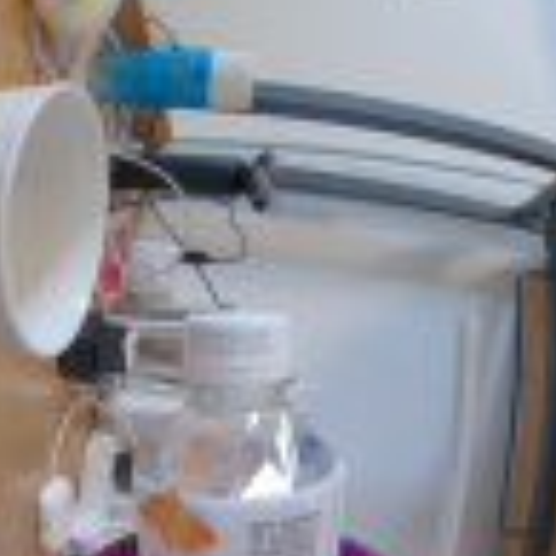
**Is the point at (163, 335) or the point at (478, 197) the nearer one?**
The point at (163, 335)

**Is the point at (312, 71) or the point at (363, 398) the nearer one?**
The point at (363, 398)

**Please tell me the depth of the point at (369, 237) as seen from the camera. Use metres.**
Approx. 0.627m

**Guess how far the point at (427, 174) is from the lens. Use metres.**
Approx. 0.659m

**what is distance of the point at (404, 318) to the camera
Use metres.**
Approx. 0.606m

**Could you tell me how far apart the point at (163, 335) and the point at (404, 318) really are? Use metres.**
Approx. 0.309m

